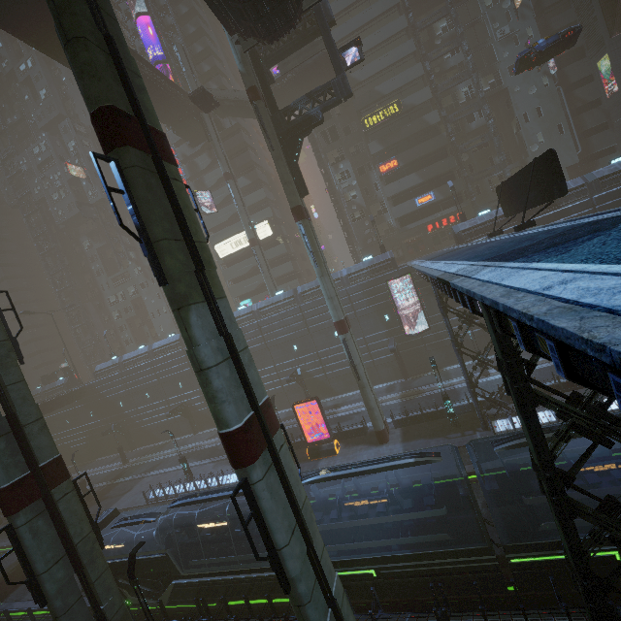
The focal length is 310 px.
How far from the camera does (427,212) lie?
135 ft

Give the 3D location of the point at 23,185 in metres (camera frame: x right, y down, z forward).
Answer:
(-59.07, -25.69, 63.97)

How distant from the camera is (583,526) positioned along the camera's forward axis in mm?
11406

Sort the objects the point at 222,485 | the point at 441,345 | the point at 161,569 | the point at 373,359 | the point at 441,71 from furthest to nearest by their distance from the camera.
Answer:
the point at 441,71, the point at 373,359, the point at 441,345, the point at 222,485, the point at 161,569

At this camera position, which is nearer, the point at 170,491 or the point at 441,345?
the point at 170,491

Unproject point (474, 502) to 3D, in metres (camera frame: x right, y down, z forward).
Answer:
(5.99, 6.98, 11.31)

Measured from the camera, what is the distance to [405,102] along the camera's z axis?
39469 mm

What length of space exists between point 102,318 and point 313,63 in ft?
196

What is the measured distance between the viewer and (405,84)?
129ft

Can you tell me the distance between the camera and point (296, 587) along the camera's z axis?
28.6 feet

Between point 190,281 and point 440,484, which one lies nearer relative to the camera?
point 190,281

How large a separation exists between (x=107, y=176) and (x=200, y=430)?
4993 centimetres

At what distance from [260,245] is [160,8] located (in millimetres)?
42000

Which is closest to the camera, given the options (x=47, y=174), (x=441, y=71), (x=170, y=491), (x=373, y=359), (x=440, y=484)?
(x=440, y=484)

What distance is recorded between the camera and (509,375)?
24.8ft

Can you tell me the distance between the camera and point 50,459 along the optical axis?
42.9 ft

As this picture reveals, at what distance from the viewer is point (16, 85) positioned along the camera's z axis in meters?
60.6

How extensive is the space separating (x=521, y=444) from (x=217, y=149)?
42.9m

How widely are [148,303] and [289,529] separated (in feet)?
198

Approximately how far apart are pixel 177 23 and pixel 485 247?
58.1 m

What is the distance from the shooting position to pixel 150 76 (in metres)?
34.1

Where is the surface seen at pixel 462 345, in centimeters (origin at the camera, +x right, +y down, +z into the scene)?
(1053, 246, 2153)

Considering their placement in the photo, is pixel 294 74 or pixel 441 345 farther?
pixel 294 74
